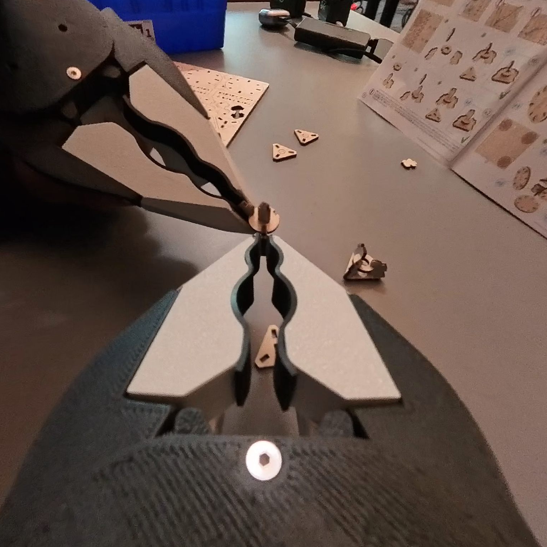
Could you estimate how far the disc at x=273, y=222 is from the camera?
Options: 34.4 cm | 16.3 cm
16.3 cm
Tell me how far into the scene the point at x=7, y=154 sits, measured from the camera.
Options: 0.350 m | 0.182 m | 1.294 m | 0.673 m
0.182 m
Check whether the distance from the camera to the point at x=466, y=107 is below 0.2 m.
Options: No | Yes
No
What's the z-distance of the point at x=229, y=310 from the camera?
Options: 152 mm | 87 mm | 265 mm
87 mm
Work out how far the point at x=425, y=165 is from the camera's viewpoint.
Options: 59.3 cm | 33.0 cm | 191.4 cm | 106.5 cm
33.0 cm
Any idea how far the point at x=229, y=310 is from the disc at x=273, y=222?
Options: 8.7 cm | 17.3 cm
8.7 cm
